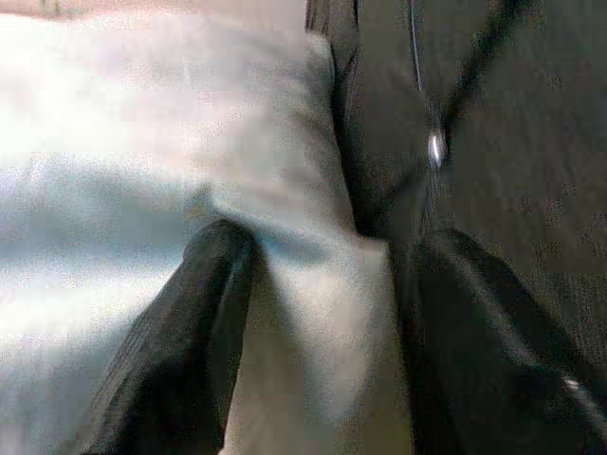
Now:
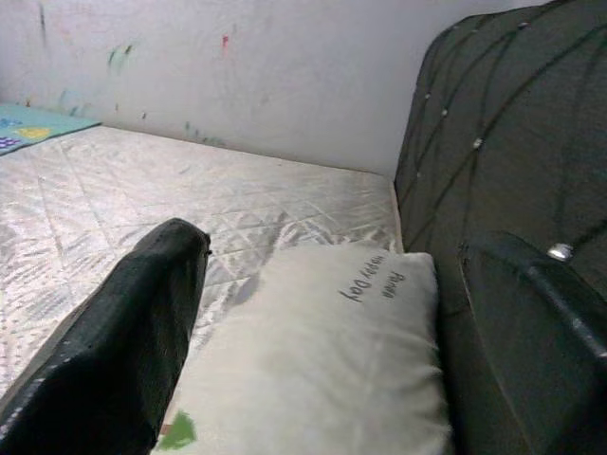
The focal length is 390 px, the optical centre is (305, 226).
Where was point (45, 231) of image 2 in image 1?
out of view
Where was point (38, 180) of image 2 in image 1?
out of view
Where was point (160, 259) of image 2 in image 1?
on the gripper
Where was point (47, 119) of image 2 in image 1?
out of view
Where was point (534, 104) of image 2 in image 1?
out of view
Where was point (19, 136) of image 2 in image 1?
out of view
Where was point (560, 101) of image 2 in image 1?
out of view
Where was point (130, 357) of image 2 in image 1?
on the gripper
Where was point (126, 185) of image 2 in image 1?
out of view
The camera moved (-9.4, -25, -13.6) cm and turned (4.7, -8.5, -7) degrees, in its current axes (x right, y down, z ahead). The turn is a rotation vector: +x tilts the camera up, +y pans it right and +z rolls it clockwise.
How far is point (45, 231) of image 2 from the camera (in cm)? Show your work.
In image 1: out of view, so can't triangulate
Depth ≈ 84.3 cm
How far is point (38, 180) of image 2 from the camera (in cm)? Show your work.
In image 1: out of view, so can't triangulate
Depth ≈ 104.4 cm
